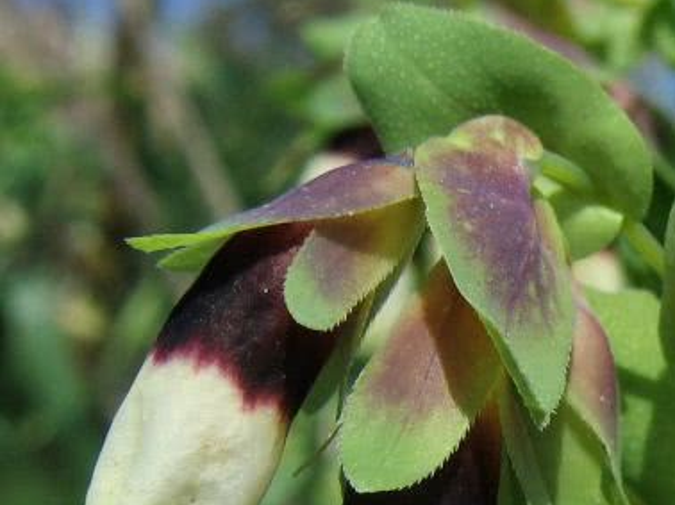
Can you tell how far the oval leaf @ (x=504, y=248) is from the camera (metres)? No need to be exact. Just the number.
0.11
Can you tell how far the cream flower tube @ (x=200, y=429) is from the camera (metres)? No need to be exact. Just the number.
0.11
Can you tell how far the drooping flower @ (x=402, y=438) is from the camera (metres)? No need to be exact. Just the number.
0.11
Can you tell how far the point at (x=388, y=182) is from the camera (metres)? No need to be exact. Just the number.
0.11
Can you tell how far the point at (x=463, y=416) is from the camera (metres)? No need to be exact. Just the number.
0.11
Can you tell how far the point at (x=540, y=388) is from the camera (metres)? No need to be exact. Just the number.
0.11
